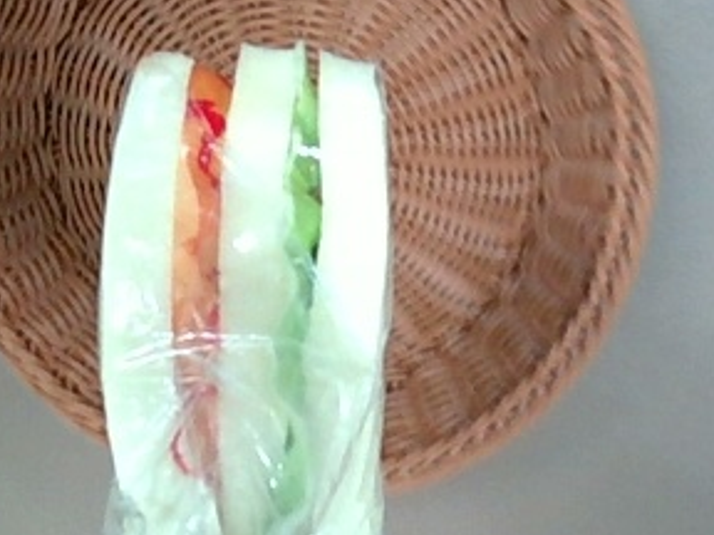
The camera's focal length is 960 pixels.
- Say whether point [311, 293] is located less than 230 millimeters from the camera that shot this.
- Yes
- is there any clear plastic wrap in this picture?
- Yes, there's clear plastic wrap around the food.
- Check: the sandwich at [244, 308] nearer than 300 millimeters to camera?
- Yes
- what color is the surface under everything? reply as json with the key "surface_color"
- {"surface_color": "grey"}
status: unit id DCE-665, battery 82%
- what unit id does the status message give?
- DCE-665
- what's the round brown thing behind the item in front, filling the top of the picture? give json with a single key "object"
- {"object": "wicker basket"}
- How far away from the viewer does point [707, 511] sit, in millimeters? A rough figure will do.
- 476 millimeters
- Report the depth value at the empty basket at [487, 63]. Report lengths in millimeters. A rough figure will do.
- 397 millimeters
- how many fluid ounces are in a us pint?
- 16 fluid ounces
